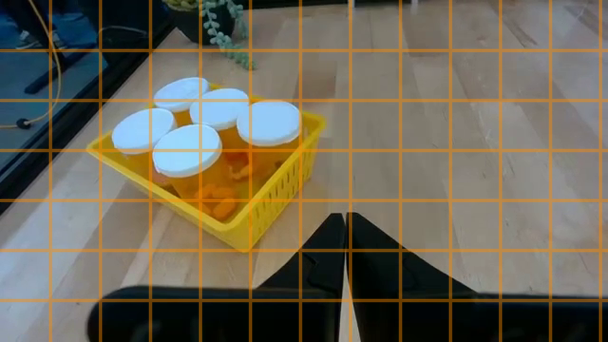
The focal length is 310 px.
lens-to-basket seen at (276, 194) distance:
21 cm
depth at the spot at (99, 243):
24 cm
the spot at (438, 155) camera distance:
27 cm
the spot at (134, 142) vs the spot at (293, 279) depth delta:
15 cm
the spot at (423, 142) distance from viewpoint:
28 cm
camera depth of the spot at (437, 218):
23 cm
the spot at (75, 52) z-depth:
253 cm
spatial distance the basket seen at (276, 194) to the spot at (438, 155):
15 cm
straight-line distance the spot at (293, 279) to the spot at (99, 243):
24 cm
